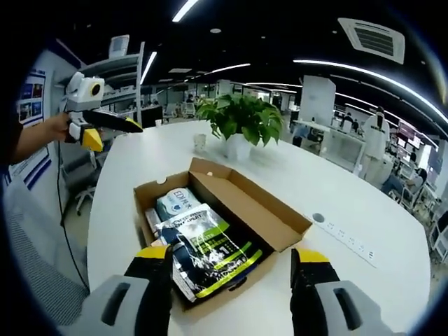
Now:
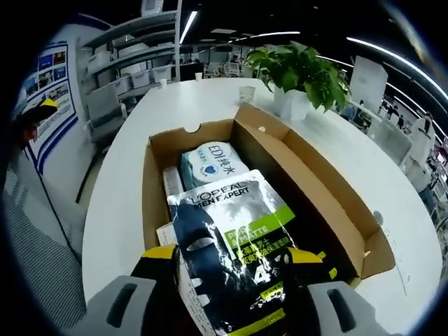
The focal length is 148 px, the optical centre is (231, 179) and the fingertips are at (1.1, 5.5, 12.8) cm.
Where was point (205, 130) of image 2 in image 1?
[170, 181]
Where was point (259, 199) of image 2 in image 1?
[207, 220]
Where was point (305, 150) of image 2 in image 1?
[244, 183]
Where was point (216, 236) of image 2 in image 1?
[185, 241]
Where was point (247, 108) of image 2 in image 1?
[197, 160]
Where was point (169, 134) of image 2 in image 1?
[146, 186]
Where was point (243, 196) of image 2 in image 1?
[198, 219]
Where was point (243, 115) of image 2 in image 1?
[195, 166]
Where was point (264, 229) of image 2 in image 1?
[211, 235]
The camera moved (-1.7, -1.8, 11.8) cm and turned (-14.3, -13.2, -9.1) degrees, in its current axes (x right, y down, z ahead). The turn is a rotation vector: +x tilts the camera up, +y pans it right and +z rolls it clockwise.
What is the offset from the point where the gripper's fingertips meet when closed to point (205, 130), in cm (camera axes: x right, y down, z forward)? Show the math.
Match in image 1: (170, 181)
Lens distortion: small
Without the rotation = (170, 181) rotated by (14.3, 13.2, 9.1) degrees = (209, 138)
Shift in y = 138 - 130 = 8 px, too small to triangulate
Depth by eye ≈ 24.1 cm
Right of the camera ≈ -4.4 cm
Down from the camera ≈ -8.4 cm
From the fingertips = (right, down, depth) - fingertips = (-4.4, -8.4, 24.1) - (1.1, 5.5, 12.8) = (-5.5, -13.9, 11.3) cm
Between the fingers? no
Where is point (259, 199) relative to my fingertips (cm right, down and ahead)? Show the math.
Match in image 1: (207, 220)
Lens distortion: too large to triangulate
Depth by eye ≈ 15.8 cm
Right of the camera = (x - centre x) * depth / focal length = (259 - 231) * 15.8 / 148 = 3.0 cm
Down from the camera = (y - centre y) * depth / focal length = (199 - 179) * 15.8 / 148 = 2.1 cm
From the fingertips = (right, down, depth) - fingertips = (3.0, 2.1, 15.8) - (1.1, 5.5, 12.8) = (1.9, -3.4, 3.0) cm
Between the fingers? no
